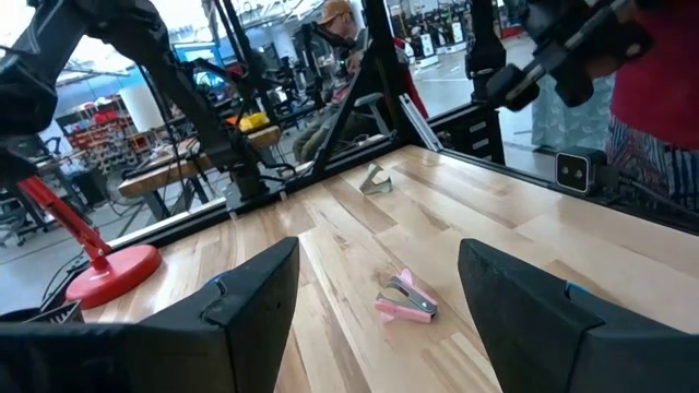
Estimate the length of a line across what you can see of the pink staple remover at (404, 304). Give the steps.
Real size ≈ 4.6 cm
Edges: (385, 321), (421, 290)
Size in pixels = √((421 - 385)² + (321 - 290)²) = 48 px
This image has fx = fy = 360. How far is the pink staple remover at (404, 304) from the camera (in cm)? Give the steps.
Distance = focal length × real size / size in pixels = 360 × 4.6 / 48 = 34.5 cm
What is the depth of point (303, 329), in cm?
36.1
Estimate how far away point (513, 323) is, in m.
0.078
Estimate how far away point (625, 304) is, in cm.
27.5
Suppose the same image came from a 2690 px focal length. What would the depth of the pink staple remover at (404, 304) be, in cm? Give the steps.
Distance = focal length × real size / size in pixels = 2690 × 4.6 / 48 = 257.8 cm
